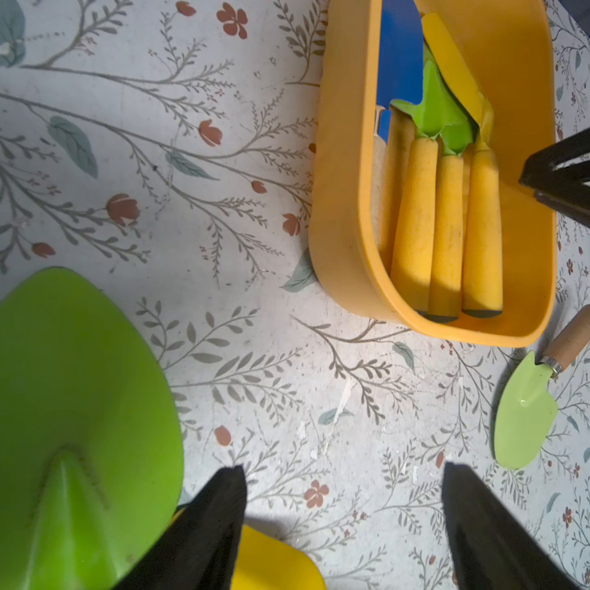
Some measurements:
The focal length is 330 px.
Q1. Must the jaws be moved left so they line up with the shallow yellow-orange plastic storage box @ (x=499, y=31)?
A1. no

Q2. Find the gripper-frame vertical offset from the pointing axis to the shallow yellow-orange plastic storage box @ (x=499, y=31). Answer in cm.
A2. 14.1 cm up

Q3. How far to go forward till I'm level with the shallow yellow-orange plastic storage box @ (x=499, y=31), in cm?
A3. approx. 24.2 cm

